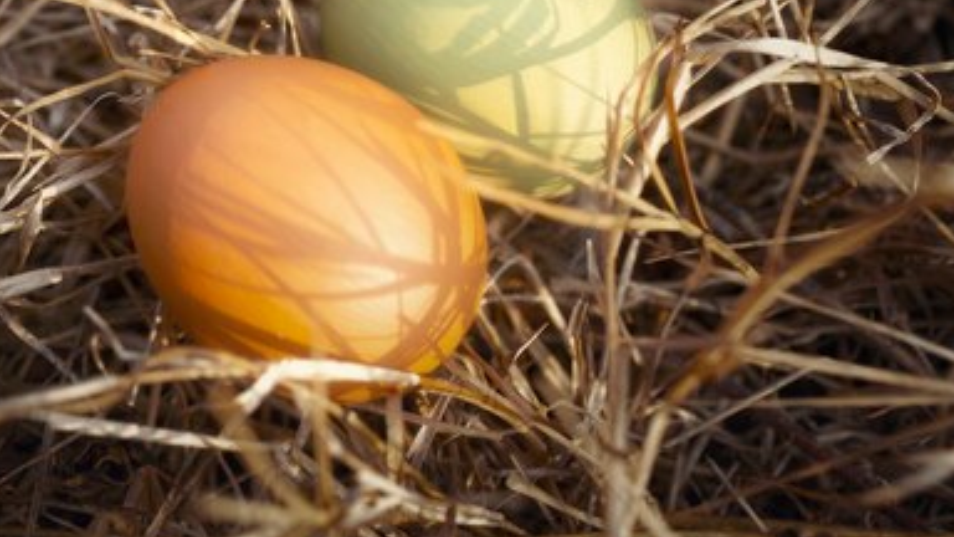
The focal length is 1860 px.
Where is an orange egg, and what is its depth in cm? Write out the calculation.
Location: (304, 217)
Opposite edges: (137, 133), (478, 304)
Size in pixels = √((478 − 137)² + (304 − 133)²) = 381 px
Actual size ≈ 5.2 cm
Distance = focal length × actual size ÷ size in pixels = 1860 × 5.2 ÷ 381 = 25.4 cm
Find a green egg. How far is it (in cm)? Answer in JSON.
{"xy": [495, 36], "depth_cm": 26.9}
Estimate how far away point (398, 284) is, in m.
0.251
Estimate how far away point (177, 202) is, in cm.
25.2
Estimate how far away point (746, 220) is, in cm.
30.3
